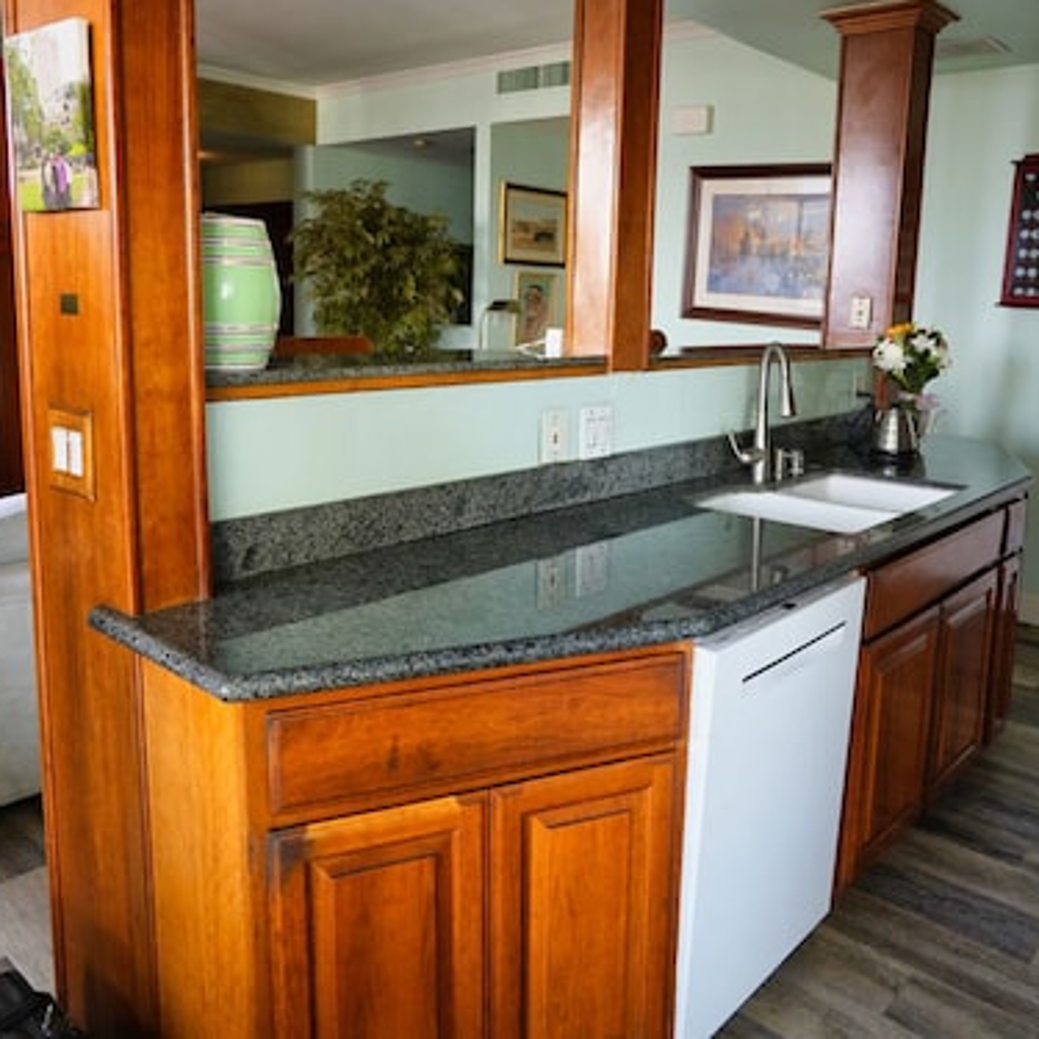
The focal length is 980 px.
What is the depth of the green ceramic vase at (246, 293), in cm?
150.3
